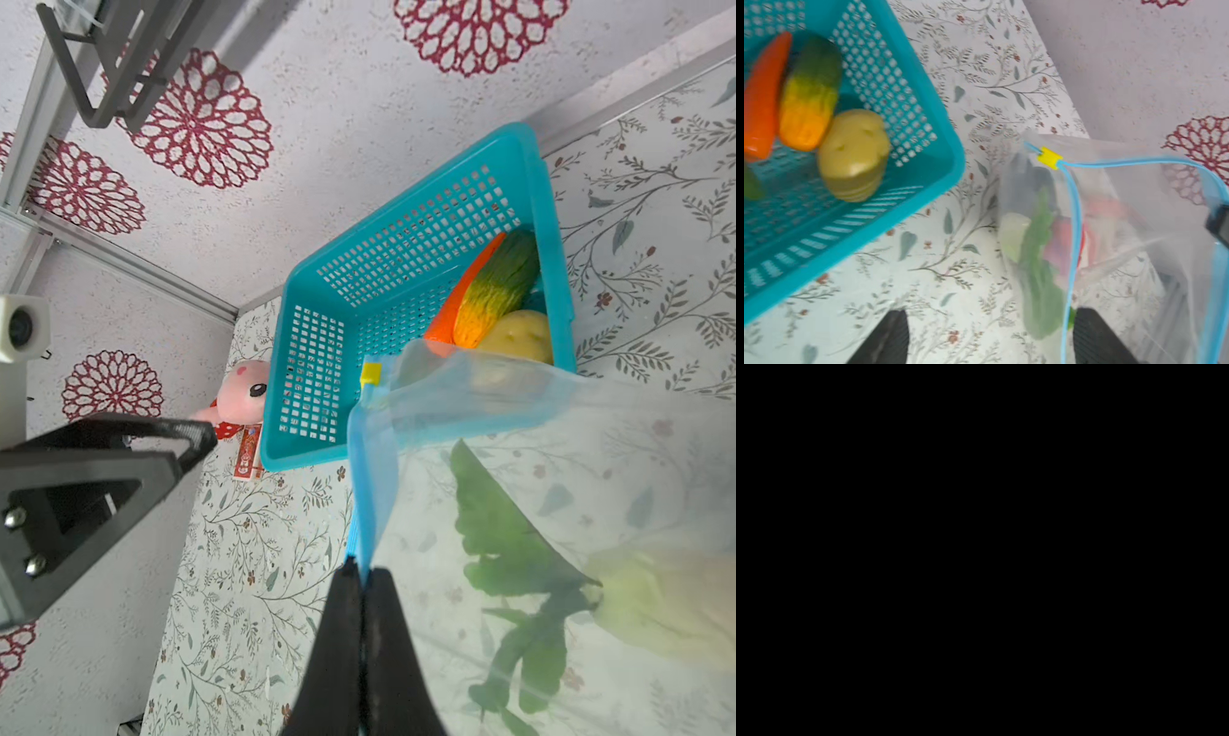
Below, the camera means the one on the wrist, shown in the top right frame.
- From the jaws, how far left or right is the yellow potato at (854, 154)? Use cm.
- 13.2 cm left, roughly.
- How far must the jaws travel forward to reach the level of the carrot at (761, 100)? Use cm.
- About 21.7 cm along the axis.
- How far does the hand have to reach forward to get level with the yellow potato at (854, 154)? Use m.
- The yellow potato at (854, 154): 0.208 m.
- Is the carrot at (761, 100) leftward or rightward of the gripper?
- Left, that's it.
